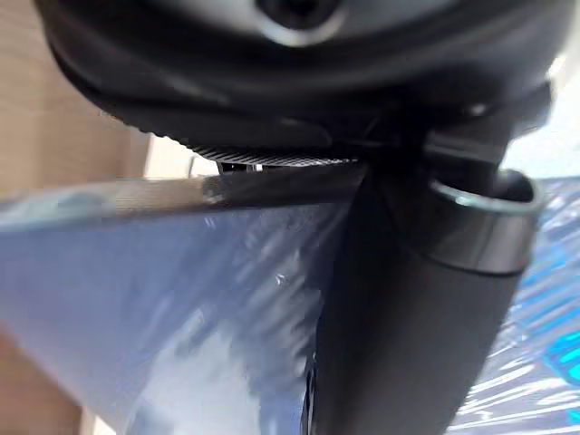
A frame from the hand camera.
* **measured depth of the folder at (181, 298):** 86 mm.
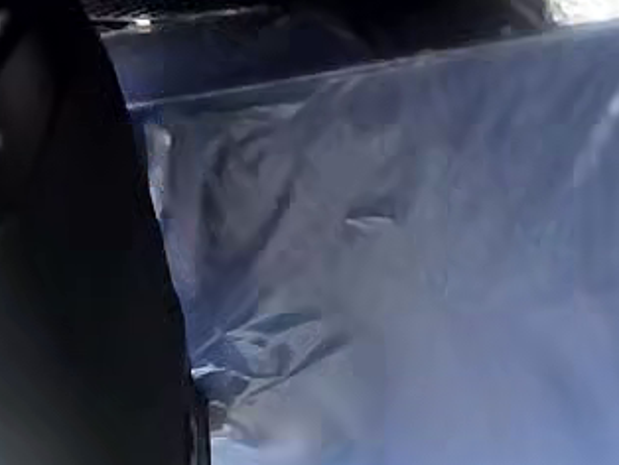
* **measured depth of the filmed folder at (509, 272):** 122 mm.
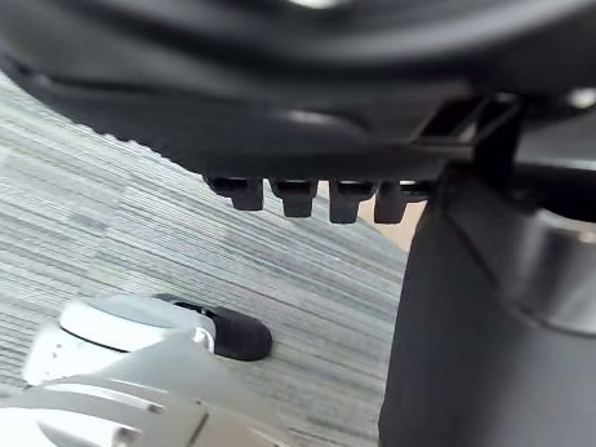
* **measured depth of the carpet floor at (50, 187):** 556 mm.
